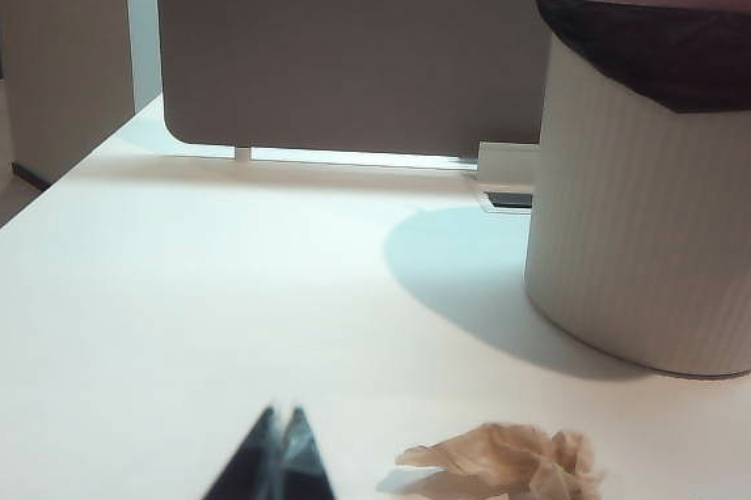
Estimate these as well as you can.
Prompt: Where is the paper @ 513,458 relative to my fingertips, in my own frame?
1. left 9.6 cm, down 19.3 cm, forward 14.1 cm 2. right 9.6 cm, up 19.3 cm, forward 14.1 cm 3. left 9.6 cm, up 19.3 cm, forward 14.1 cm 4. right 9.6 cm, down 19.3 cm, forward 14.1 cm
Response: 4. right 9.6 cm, down 19.3 cm, forward 14.1 cm

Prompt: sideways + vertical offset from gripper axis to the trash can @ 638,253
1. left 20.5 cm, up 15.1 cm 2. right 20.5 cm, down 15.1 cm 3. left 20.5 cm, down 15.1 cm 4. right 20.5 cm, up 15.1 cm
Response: 2. right 20.5 cm, down 15.1 cm

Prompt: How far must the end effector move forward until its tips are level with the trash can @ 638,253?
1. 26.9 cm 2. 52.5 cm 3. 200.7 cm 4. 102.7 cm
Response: 1. 26.9 cm

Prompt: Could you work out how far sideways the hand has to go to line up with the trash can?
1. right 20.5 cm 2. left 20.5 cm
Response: 1. right 20.5 cm

